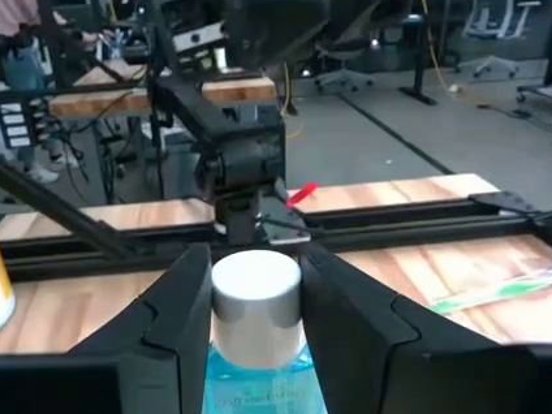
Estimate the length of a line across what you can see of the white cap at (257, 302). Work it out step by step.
True span ≈ 2.9 cm
Opposite edges: (256, 250), (259, 367)
Apparent span = √((259 − 256)² + (367 − 250)²) = 117 px
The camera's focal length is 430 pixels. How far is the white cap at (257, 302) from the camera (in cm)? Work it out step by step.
Distance = focal length × true span / apparent span = 430 × 2.9 / 117 = 10.7 cm
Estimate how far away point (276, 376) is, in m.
0.105
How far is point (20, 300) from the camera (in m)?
0.471
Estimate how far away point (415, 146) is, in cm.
295.1
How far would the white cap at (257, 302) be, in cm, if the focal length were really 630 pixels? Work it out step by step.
Distance = focal length × true span / apparent span = 630 × 2.9 / 117 = 15.6 cm
